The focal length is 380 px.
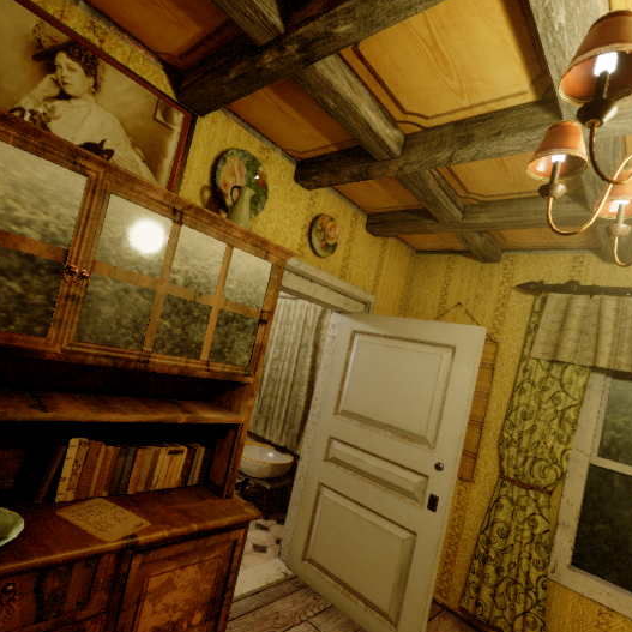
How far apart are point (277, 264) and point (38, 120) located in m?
1.10

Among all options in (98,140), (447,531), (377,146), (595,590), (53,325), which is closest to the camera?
(53,325)

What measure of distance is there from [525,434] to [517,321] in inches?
34.3

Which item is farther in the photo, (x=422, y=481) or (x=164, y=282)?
(x=422, y=481)

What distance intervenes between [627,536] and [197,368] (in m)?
2.91

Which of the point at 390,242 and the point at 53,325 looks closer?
the point at 53,325

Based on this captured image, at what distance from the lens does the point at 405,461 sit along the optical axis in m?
2.53

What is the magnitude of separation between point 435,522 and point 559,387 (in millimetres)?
1283

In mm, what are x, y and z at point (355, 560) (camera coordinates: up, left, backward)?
(-1699, -271, -2592)

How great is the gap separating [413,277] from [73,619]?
11.2 ft

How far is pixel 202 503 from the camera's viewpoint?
1.69 m

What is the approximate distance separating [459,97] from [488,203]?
102cm

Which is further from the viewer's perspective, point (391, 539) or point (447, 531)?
point (447, 531)

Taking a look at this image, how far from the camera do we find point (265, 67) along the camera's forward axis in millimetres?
1572

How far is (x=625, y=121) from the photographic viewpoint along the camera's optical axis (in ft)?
4.83

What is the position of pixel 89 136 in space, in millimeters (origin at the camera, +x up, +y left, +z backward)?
(762, 967, -1636)

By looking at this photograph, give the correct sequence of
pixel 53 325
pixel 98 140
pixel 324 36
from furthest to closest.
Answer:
pixel 98 140
pixel 324 36
pixel 53 325

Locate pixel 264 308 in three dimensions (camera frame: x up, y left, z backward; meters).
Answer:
(0.03, 0.25, -1.85)

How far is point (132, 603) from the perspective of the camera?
1.34 meters

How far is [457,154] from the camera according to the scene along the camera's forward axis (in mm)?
1881

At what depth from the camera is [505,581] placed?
2675 mm

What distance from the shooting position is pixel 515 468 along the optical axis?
278cm

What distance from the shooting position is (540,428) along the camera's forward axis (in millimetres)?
2749
